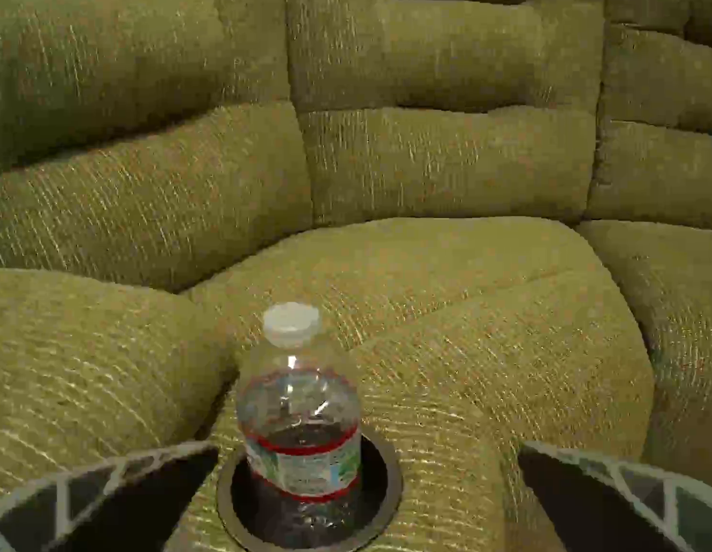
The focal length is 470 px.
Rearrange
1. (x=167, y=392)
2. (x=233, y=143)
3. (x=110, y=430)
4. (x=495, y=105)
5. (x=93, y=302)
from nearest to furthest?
(x=110, y=430)
(x=167, y=392)
(x=93, y=302)
(x=233, y=143)
(x=495, y=105)

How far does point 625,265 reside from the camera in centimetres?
72.3

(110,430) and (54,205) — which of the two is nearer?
(110,430)

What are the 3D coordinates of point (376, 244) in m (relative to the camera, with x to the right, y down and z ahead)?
(0.032, -0.051, 0.732)

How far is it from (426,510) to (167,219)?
487 mm

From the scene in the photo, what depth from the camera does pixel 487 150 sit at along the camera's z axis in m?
0.89

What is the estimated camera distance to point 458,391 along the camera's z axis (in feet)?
1.40

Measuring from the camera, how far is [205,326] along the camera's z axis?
319mm

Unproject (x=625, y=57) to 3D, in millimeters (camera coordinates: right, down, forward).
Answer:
(552, -458, 913)

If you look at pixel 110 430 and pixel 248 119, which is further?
pixel 248 119

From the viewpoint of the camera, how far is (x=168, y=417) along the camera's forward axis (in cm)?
25.5

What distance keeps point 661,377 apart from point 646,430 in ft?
0.23

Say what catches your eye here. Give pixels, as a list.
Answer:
- upright clear bottle (301, 421)

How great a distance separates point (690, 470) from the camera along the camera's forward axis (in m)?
0.55

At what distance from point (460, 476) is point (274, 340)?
0.488 ft

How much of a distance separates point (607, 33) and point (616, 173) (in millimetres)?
292

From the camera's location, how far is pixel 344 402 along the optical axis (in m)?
0.23

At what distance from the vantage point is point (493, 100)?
0.91 metres
